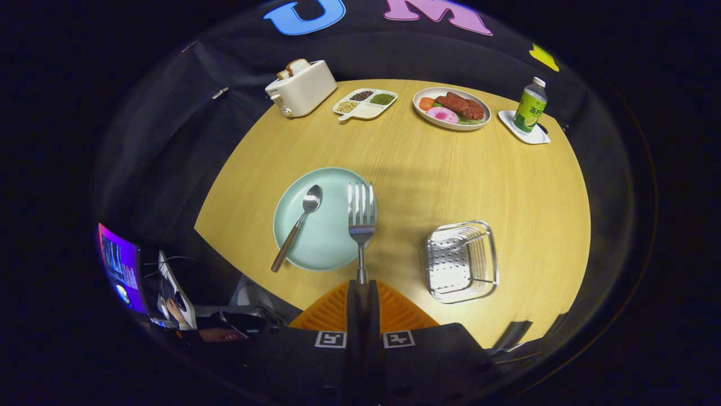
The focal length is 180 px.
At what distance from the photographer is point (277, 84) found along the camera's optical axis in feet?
1.217

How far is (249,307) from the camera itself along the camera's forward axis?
1.043 meters

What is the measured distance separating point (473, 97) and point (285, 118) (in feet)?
2.026

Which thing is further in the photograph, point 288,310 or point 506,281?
point 288,310

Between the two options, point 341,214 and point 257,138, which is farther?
point 257,138

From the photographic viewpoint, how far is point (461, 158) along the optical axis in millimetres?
324

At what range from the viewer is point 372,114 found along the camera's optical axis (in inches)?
16.41

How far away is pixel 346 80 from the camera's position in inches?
22.31

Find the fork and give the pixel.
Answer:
(360,214)

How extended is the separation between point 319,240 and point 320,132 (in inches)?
13.24

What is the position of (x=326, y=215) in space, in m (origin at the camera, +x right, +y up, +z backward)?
(-0.073, -0.010, -0.346)

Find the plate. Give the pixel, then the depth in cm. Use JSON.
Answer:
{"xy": [321, 237], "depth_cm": 33.2}

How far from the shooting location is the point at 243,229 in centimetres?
39.8

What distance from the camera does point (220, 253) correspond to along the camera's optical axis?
0.396 metres

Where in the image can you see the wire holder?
(462, 260)

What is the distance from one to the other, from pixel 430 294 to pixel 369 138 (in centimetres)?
38.6

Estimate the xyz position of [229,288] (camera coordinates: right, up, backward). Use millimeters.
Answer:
(-1076, -711, -1045)

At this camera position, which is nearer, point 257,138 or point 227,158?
point 257,138

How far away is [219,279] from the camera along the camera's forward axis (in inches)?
36.85

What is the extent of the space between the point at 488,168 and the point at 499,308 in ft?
1.003
